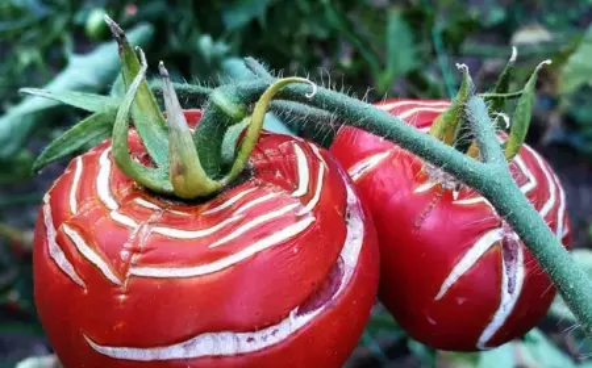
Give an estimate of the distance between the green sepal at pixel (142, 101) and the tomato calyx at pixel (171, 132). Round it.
2 cm
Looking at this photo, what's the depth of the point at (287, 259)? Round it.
29 cm
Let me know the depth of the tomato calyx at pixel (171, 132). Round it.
29 cm
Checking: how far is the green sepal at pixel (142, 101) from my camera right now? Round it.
31 cm
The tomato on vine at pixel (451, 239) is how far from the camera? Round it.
32 cm
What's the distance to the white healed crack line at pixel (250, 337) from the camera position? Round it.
29 cm
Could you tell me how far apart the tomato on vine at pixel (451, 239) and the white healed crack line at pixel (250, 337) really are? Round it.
6 cm
